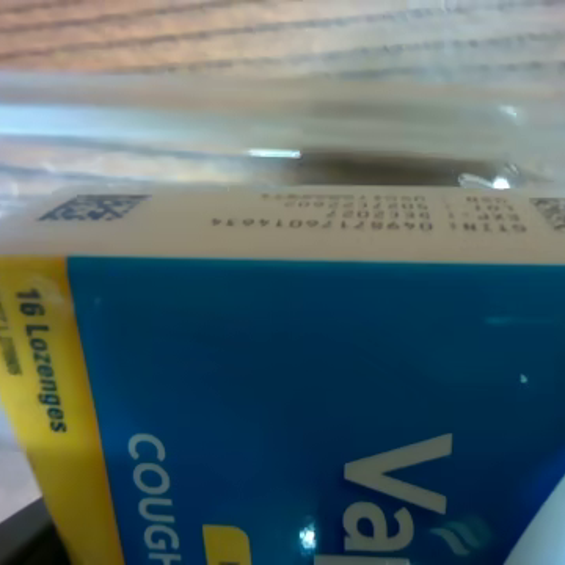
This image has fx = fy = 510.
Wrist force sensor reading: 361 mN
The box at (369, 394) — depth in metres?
0.054
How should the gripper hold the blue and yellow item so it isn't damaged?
Grip gently to avoid crushing it.
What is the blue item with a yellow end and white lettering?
It is a box of cough lozenges.
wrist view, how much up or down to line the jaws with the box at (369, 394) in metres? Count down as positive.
-0.038
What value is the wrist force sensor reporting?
The wrist force sensor is reporting 361 mN.
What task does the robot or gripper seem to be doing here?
It seems to be picking up or handling a packet of medicine.
